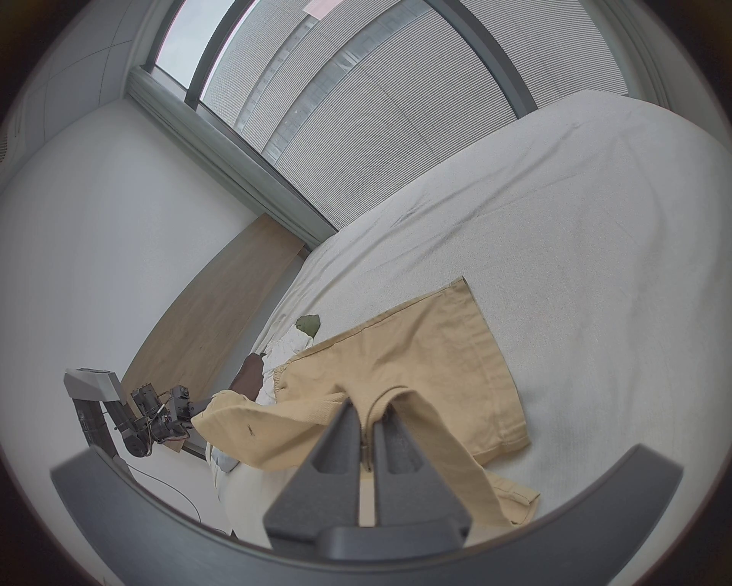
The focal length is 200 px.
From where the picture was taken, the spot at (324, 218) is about 1.365 m away.
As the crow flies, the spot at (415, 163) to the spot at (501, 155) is 0.616 m.
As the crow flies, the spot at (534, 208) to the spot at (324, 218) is 1.315 m.
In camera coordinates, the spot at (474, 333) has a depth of 0.221 m.
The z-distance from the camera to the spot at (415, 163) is 0.953 m.
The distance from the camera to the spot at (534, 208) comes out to 0.254 m.
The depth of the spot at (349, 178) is 1.117 m.
